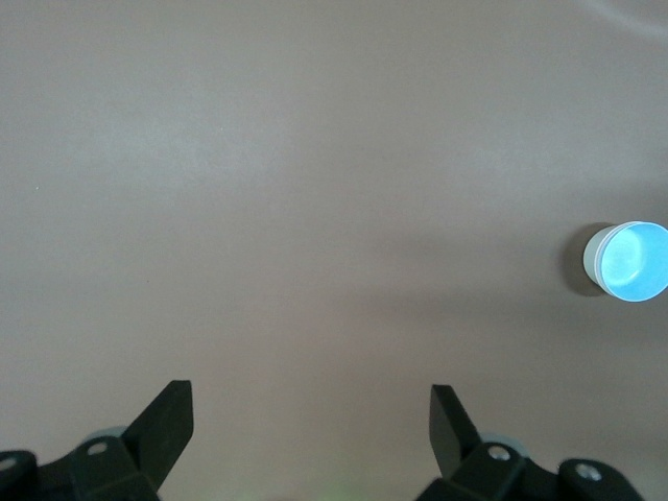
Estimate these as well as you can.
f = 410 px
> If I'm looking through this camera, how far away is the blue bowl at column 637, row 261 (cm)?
Approximately 61.0 centimeters
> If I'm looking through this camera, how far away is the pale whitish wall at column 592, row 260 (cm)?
Approximately 61.2 centimeters
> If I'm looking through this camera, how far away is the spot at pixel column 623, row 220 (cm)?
Approximately 63.8 centimeters
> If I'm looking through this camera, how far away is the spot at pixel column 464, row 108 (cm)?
Approximately 60.2 centimeters
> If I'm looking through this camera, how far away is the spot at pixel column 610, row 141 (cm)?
Approximately 61.8 centimeters
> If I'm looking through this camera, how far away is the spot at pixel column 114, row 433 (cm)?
Approximately 65.1 centimeters
